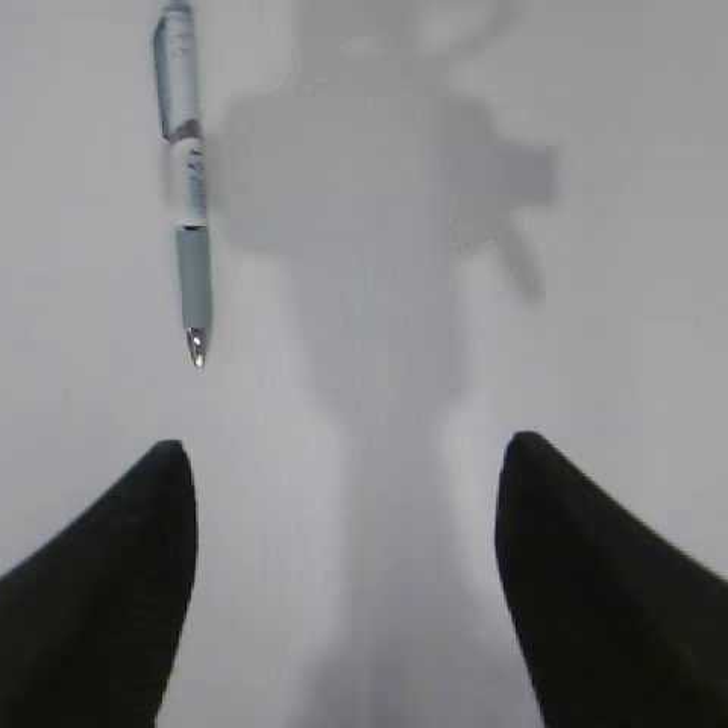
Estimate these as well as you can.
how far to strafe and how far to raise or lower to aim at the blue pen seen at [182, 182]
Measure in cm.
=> left by 5.9, then up by 1.0
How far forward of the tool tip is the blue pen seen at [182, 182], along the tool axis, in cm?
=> 18.1
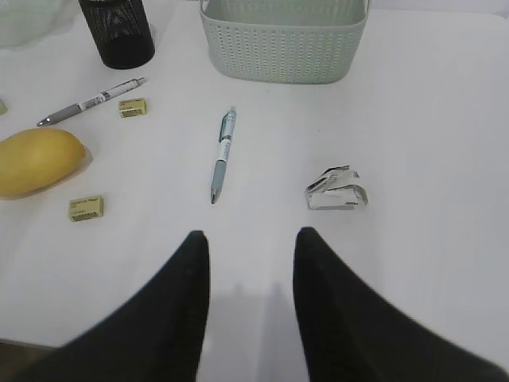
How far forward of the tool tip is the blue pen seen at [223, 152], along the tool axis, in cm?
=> 30.9
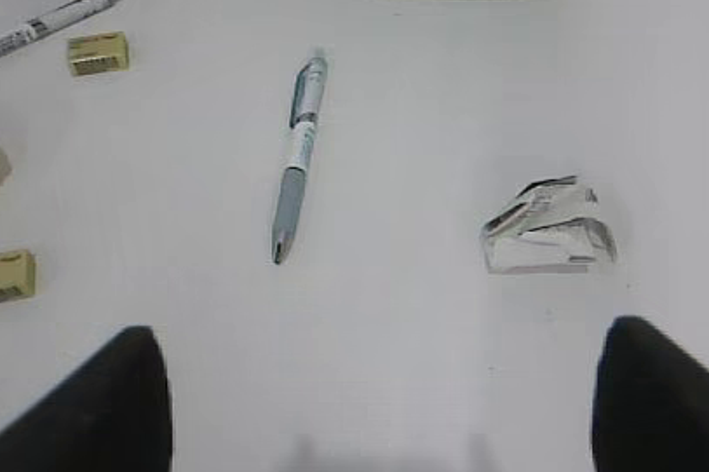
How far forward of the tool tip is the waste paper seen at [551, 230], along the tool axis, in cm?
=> 26.0
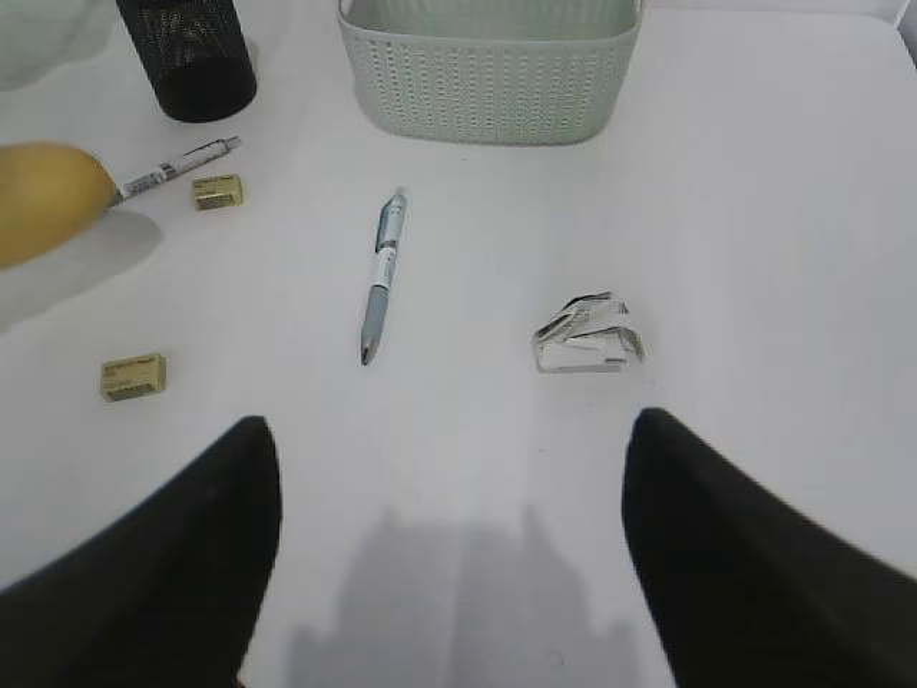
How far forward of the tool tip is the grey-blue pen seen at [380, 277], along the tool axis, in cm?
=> 30.3
